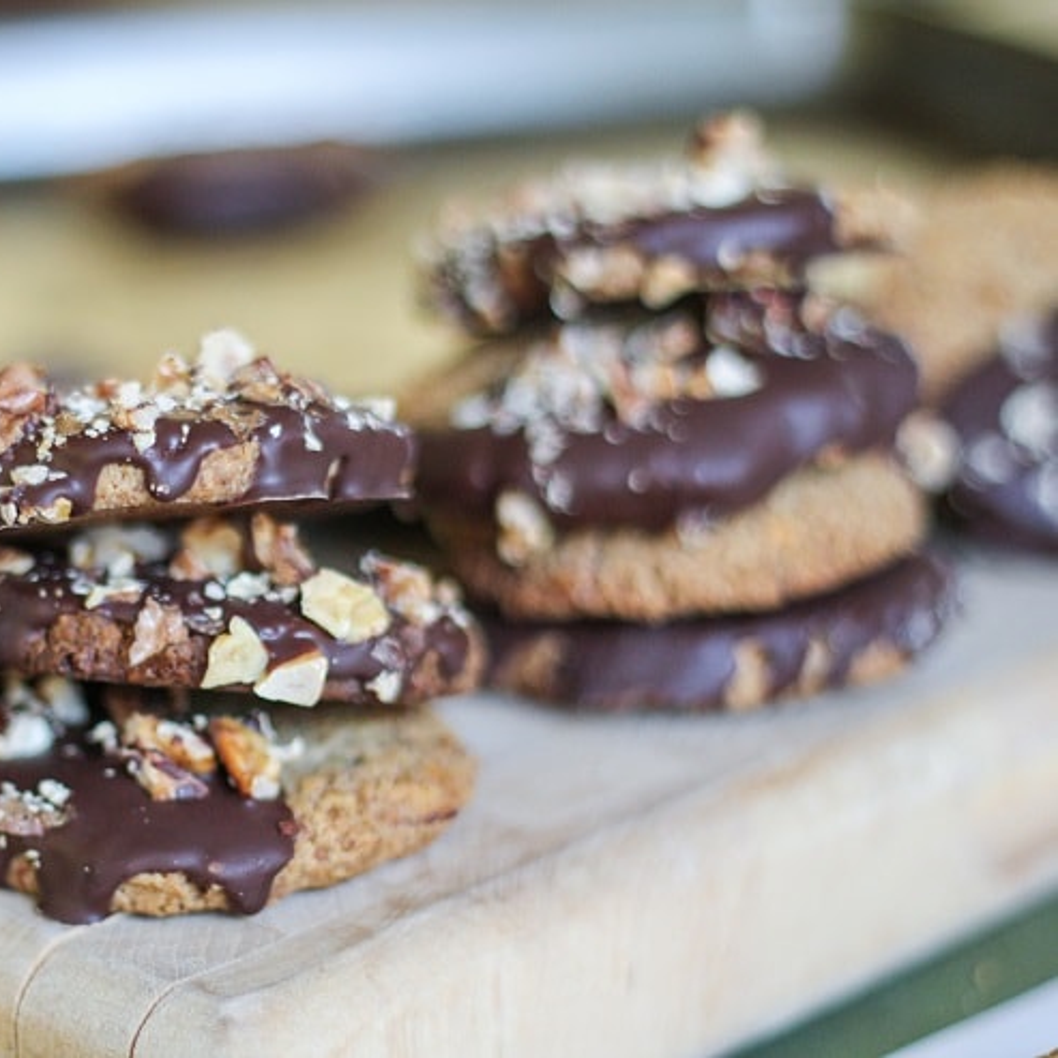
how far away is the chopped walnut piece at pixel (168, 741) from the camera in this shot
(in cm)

The depth is 34.2 centimeters.

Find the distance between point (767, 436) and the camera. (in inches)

Roughly 15.0 inches.

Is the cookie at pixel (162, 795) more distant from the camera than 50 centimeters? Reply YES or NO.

NO

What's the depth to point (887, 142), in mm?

The camera is 672 millimeters from point (887, 142).

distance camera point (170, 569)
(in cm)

34.0 centimeters from the camera.

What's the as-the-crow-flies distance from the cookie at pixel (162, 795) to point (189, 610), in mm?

Straight line: 21 millimeters.

